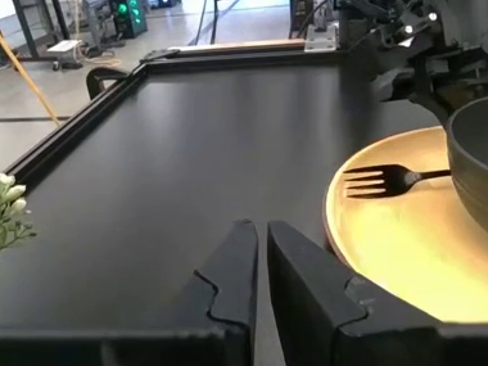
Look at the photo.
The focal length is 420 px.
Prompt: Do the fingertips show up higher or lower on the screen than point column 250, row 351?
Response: In the photo, the fingertips appear higher than point column 250, row 351.

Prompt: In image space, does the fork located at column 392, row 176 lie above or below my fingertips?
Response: The fork located at column 392, row 176 appears above the fingertips in the picture.

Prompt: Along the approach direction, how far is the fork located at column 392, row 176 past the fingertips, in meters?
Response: About 0.228 meters, forward only.

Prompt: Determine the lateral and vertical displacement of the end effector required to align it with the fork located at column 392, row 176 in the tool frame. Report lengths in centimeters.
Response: The in-plane displacement from the gripper axis to the fork located at column 392, row 176 amounts to 12.8 centimeters right and 6.9 centimeters down.

